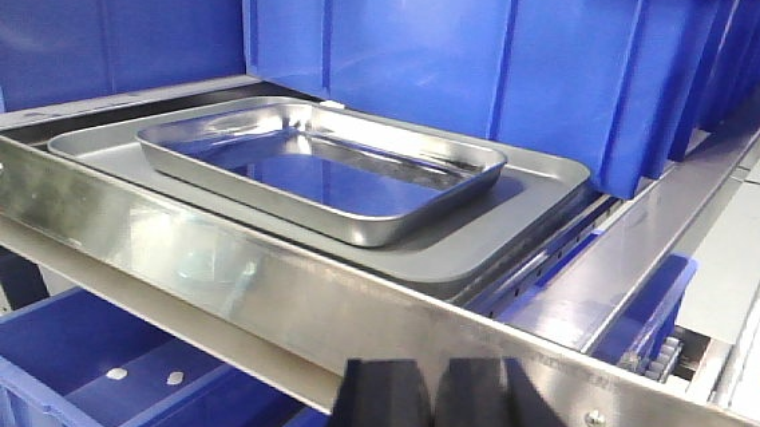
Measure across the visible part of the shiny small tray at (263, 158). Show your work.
Real span ≈ 24.9 cm
Endpoints: (141, 131), (464, 203)
Apparent span = √((464 − 141)² + (203 − 131)²) = 331 px
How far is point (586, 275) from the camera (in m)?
0.344
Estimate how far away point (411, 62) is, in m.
0.580
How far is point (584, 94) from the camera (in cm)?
50.1
